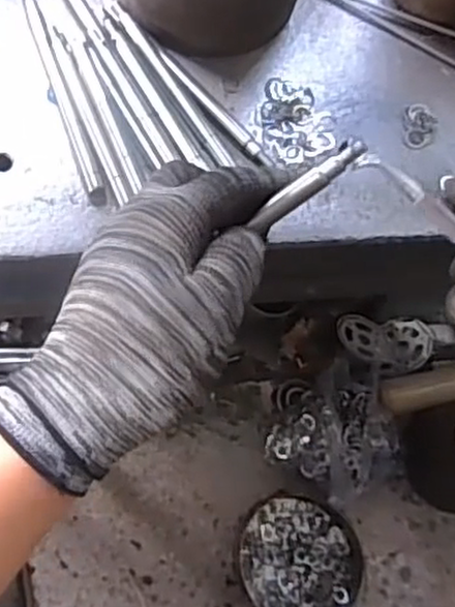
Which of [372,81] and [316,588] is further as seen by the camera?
[316,588]

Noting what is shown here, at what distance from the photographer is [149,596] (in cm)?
80.3

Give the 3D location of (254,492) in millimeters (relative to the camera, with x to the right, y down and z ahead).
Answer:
(25, 198, 846)

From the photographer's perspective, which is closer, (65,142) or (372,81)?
(65,142)

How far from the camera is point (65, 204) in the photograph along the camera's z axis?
440 millimetres

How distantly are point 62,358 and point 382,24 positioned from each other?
1.175 ft

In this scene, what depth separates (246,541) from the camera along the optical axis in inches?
32.56

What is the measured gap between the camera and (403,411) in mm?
857

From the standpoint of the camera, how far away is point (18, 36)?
0.47m

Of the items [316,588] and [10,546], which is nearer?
[10,546]

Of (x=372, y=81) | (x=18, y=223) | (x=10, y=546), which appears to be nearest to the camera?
(x=10, y=546)

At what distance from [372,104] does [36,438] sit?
32.9cm

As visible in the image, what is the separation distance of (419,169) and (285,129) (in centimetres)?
8.9

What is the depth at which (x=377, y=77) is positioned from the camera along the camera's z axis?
1.652 ft

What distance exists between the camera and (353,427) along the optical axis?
82.5cm

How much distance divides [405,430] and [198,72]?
21.84 inches

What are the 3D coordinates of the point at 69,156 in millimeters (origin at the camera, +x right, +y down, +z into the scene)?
(-100, -94, 448)

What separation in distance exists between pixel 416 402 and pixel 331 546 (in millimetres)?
175

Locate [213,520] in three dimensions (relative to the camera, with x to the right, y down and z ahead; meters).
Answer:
(-0.019, 0.226, 0.834)

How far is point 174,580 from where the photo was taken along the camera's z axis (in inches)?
31.97

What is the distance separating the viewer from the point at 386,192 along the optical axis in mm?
474

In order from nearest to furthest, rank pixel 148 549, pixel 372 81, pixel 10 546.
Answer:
pixel 10 546 < pixel 372 81 < pixel 148 549

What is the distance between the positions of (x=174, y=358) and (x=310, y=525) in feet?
1.96
